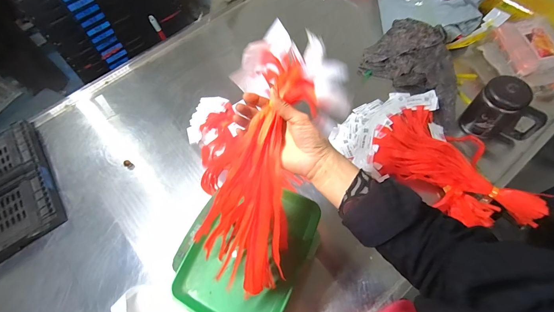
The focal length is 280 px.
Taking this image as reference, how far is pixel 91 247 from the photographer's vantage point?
0.723 meters

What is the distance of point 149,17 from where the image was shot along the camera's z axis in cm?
120.6

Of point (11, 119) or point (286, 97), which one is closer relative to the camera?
point (286, 97)

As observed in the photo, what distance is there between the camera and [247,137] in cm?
43.2

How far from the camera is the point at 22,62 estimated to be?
1793 millimetres

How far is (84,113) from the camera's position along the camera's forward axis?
3.092ft

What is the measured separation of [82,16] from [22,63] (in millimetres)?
1085

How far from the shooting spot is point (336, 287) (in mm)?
627

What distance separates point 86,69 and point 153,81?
54.1 cm

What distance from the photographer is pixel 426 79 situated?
2.661ft

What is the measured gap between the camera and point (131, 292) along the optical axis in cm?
65.0

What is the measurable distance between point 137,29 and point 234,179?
1215 millimetres

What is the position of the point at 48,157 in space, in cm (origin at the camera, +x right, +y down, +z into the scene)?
(-71.7, 0.5, 87.0)

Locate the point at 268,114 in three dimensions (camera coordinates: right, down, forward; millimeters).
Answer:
(-13, -62, 419)

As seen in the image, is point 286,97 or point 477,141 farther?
point 477,141

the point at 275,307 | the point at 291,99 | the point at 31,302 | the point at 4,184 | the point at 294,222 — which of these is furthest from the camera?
the point at 4,184

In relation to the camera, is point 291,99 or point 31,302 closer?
point 291,99

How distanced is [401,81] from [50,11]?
129.3cm

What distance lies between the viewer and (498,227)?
3.918ft

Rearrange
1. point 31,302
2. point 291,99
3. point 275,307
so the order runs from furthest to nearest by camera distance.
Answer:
point 31,302
point 275,307
point 291,99

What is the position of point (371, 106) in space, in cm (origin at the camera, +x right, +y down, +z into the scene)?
(27.6, -14.4, 83.1)

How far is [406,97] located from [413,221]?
1.891ft

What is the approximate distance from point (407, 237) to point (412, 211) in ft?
0.119
